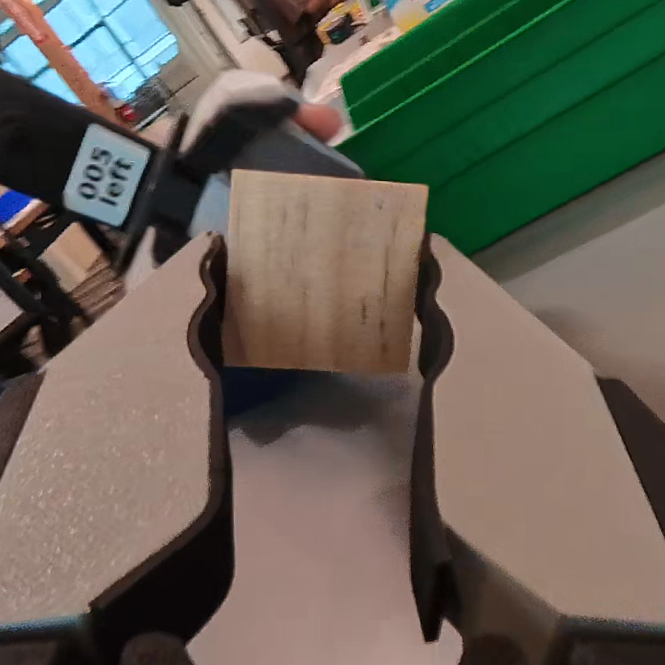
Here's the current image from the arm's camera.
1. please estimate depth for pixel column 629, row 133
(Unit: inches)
I'd estimate 13.5 in.
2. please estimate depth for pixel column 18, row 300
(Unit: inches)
I'd estimate 35.4 in.
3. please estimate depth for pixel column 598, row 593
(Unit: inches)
I'd estimate 2.6 in.
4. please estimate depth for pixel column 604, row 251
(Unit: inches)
I'd estimate 12.4 in.
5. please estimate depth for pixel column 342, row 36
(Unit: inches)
I'd estimate 86.5 in.
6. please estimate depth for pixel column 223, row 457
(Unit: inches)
I'd estimate 3.2 in.
